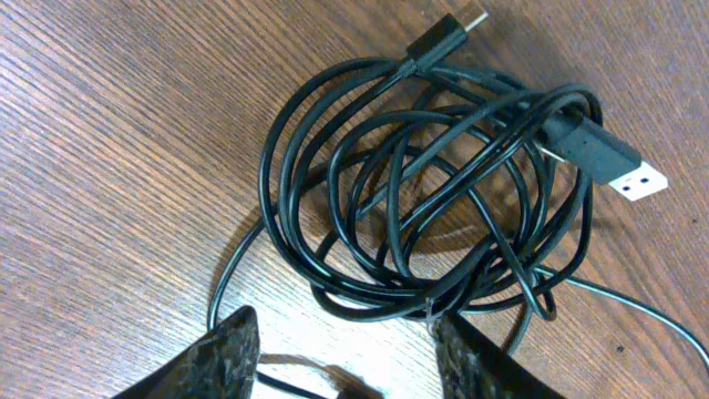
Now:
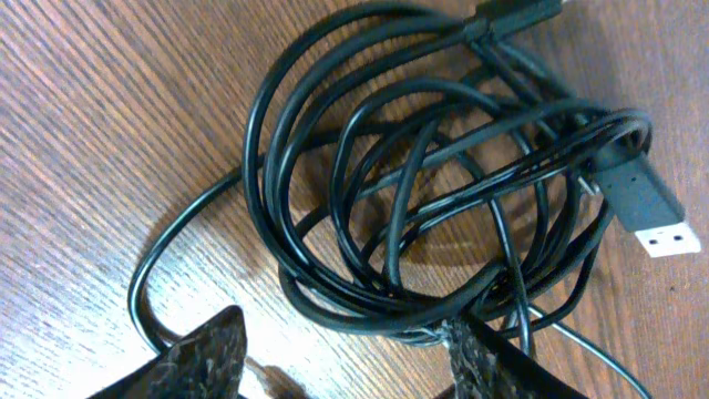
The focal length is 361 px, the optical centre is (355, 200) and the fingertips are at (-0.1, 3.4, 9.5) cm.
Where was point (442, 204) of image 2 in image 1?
[430, 203]
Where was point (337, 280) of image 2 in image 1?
[358, 285]
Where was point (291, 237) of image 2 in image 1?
[312, 259]
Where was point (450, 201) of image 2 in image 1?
[435, 199]
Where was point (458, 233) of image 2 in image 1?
[457, 221]
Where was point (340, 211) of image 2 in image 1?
[345, 230]
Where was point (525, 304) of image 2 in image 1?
[525, 270]
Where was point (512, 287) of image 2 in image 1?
[507, 259]
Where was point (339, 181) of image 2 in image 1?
[336, 208]
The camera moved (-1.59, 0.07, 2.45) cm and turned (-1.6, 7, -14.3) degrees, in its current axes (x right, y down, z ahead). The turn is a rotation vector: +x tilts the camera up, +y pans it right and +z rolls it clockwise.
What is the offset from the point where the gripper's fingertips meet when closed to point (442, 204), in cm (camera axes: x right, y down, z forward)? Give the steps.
In image 1: (430, 203)
Lens distortion: small
Without the rotation = (430, 203) rotated by (1.6, -7, 14.3) degrees = (384, 206)
Parallax in x = 384 - 442 = -58 px
Pixels from centre = 384 - 355 = 29 px
Depth = (focal length * move right - pixels from centre * move ahead) / parallax = (361 * (-1.59) - 29 * 2.45) / (-58) = (-573.99 - 71.05) / (-58) = -645.04 / (-58) = 11.1 cm
Right of the camera = (x - centre x) * depth / focal length = (442 - 355) * 11.1 / 361 = 2.7 cm
Down from the camera = (y - centre y) * depth / focal length = (204 - 200) * 11.1 / 361 = 0.1 cm
Offset = (right, down, depth) - fingertips = (2.7, 0.1, 11.1) - (-0.1, 3.4, 9.5) = (2.8, -3.3, 1.6) cm
Is that point where the fingertips would close? no
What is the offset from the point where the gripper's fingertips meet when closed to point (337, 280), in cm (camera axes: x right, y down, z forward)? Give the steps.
In image 1: (358, 285)
Lens distortion: small
Without the rotation = (358, 285) rotated by (1.6, -7, 14.3) degrees = (294, 268)
Parallax in x = 294 - 337 = -43 px
Pixels from centre = 294 - 355 = -61 px
Depth = (focal length * move right - pixels from centre * move ahead) / parallax = (361 * (-1.59) - (-61) * 2.45) / (-43) = (-573.99 - (-149.45)) / (-43) = -424.54 / (-43) = 9.9 cm
Right of the camera = (x - centre x) * depth / focal length = (337 - 355) * 9.9 / 361 = -0.5 cm
Down from the camera = (y - centre y) * depth / focal length = (280 - 200) * 9.9 / 361 = 2.2 cm
Offset = (right, down, depth) - fingertips = (-0.5, 2.2, 9.9) - (-0.1, 3.4, 9.5) = (-0.4, -1.2, 0.4) cm
Is that point where the fingertips would close? maybe
